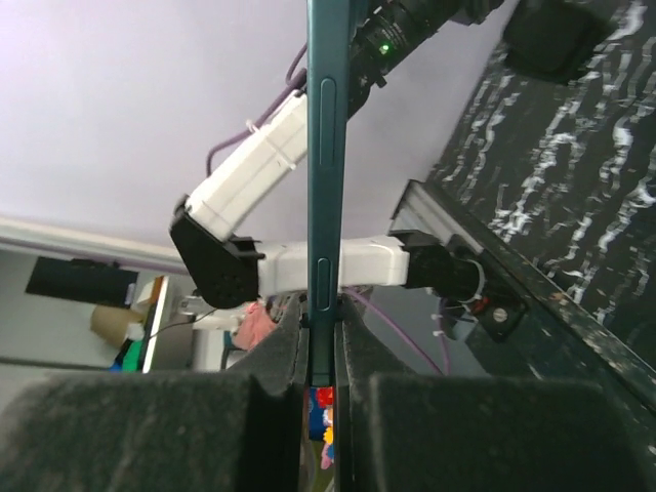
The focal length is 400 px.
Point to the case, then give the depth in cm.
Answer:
(324, 154), 9.3 cm

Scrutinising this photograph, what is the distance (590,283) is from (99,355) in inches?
128.13

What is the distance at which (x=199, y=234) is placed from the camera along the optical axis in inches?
16.77

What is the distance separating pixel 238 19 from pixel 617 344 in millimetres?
666

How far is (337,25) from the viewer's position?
8.2cm

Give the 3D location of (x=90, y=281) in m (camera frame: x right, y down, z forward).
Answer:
(-0.522, 0.069, 0.875)

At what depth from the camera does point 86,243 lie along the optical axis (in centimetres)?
74.2

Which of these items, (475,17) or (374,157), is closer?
(475,17)

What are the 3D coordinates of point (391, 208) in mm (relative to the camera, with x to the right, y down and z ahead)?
(134, -89, 862)

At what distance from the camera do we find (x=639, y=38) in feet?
1.456

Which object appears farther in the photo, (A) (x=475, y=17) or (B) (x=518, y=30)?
(B) (x=518, y=30)

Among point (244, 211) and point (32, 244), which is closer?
point (244, 211)

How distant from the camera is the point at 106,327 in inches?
114.14

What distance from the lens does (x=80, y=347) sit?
114.35 inches

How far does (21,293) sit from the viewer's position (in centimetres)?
295.7

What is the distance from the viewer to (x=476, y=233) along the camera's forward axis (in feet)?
2.073

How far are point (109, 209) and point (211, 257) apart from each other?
0.418 m

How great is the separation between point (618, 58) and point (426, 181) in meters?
0.381
